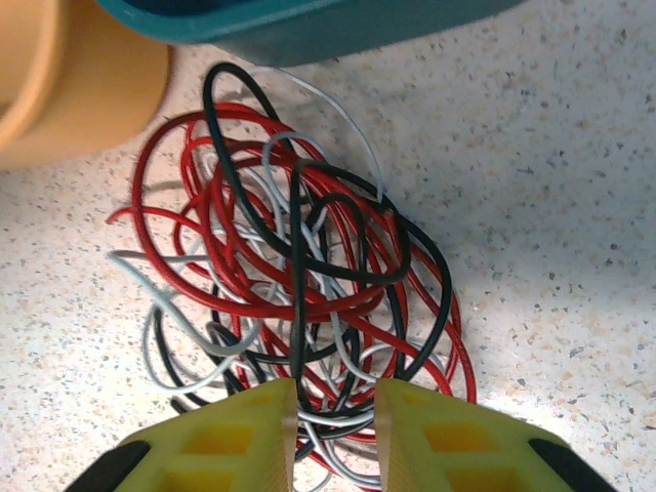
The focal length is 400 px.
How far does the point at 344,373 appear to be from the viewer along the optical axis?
162 mm

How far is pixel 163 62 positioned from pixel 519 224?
15.8 centimetres

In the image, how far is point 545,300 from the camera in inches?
5.51

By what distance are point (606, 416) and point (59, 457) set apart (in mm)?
276

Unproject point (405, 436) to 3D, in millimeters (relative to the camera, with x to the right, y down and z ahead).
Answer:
(12, 30, 64)

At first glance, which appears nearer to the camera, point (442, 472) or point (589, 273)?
point (442, 472)

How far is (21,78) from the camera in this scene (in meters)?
0.21

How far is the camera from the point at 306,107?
163 mm

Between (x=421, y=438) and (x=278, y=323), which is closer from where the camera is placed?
(x=421, y=438)

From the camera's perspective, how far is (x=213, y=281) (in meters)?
0.18

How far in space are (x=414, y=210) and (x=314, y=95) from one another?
0.06 m

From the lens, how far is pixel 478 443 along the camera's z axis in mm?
68

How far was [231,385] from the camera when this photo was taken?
0.595 ft

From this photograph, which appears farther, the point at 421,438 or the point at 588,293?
the point at 588,293

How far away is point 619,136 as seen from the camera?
12.9 cm

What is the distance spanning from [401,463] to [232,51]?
4.89 inches

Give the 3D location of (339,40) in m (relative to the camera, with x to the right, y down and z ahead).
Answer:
(0.003, -0.066, 0.126)
